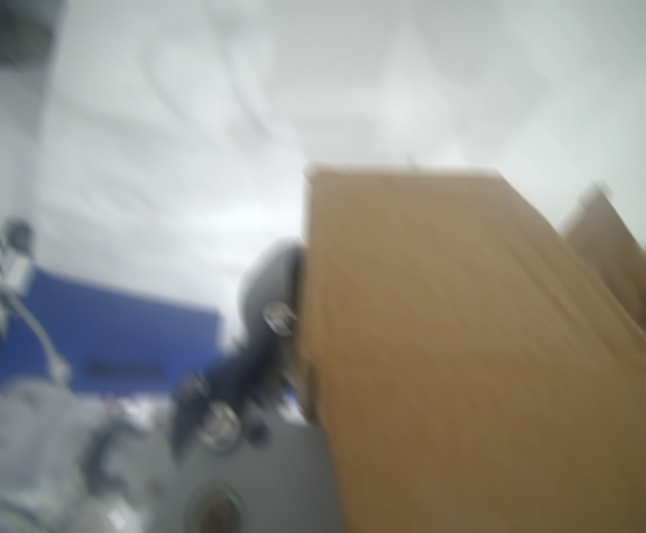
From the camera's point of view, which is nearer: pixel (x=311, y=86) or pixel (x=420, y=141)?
Pixel (x=311, y=86).
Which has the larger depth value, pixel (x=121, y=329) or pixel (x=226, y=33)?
Pixel (x=121, y=329).
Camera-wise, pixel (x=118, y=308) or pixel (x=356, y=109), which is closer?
Pixel (x=356, y=109).
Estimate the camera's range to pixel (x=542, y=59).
Roughly 4.7 inches.
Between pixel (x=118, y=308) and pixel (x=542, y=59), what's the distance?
Roughly 24.9 inches.
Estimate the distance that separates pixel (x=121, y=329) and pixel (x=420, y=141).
Roughly 22.5 inches.
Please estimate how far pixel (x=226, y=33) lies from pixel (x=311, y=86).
Roughly 2.0 inches.
